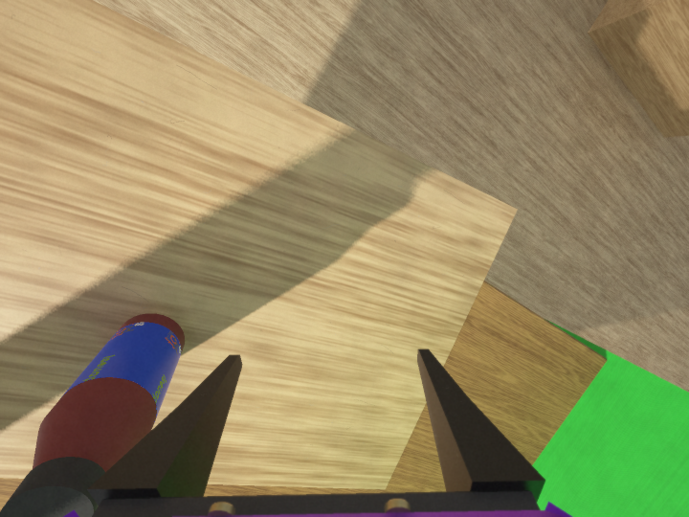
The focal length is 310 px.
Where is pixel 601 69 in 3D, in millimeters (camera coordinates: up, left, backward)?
(823, -1119, -1342)

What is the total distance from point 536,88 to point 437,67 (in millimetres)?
470

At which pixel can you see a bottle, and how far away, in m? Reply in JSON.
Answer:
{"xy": [100, 418], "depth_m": 0.145}

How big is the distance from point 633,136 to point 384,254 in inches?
75.60

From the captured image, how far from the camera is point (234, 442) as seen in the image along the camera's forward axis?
288 mm

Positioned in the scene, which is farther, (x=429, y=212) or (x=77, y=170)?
(x=429, y=212)

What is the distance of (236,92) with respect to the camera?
0.214m

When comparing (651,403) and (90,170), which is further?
(651,403)

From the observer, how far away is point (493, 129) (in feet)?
4.185

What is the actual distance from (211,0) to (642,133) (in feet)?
6.388

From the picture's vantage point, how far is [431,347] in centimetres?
32.3

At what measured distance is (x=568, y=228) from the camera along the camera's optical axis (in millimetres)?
1535

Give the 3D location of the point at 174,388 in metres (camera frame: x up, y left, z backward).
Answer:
(-0.109, 0.142, -0.258)

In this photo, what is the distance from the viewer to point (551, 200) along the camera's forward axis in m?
1.459

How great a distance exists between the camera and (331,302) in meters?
0.277

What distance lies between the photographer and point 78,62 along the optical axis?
187mm

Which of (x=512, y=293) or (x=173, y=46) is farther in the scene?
(x=512, y=293)

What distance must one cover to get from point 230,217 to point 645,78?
189.9cm
